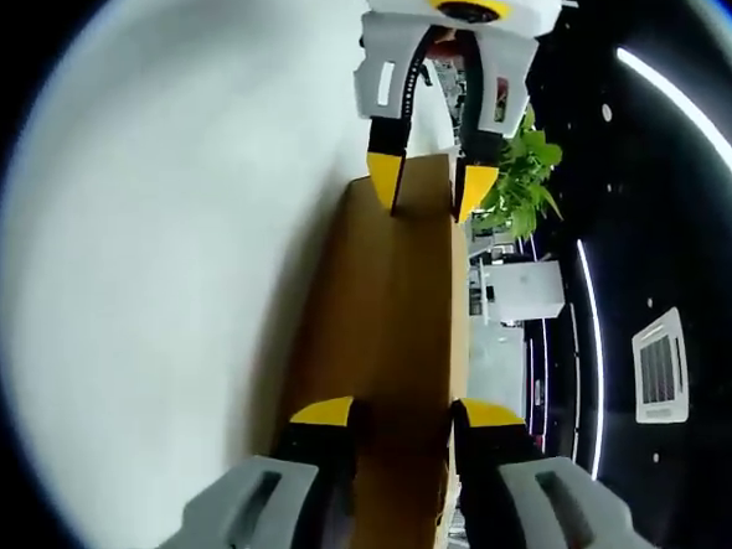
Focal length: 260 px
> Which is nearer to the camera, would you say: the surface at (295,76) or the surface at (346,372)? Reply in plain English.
The surface at (346,372) is nearer the lens.
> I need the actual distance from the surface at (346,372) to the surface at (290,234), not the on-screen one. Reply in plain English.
approx 9.7 cm
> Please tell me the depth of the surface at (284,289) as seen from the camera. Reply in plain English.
Depth: 16.1 cm.
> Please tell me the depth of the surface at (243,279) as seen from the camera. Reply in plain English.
The depth is 13.3 cm.
